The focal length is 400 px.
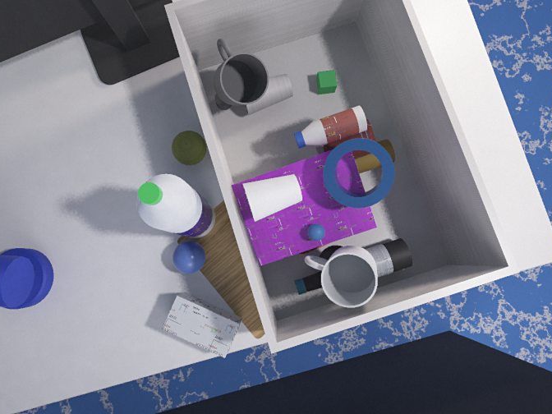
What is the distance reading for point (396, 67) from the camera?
775mm

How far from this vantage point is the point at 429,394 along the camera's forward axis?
1.053 metres

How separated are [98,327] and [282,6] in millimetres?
744

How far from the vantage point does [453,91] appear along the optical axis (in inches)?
34.72

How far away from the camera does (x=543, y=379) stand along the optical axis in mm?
966

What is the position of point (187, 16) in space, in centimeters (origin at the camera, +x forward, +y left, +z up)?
(69.8, 15.7, 33.9)

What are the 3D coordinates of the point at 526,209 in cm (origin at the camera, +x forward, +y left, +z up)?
(84.7, -53.2, -0.5)

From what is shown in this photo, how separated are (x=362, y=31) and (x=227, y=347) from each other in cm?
72.6

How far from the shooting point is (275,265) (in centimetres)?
82.8

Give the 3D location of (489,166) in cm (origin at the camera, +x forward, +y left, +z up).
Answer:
(85.9, -46.1, 8.7)

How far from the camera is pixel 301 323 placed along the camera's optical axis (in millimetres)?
697

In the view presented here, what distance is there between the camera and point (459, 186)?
2.235ft

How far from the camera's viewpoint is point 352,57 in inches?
35.03

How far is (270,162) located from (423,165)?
0.313 m

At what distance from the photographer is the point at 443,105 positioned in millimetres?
652

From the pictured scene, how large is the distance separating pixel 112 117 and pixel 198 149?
231 millimetres

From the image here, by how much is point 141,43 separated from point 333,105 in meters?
0.449

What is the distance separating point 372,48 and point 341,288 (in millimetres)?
519
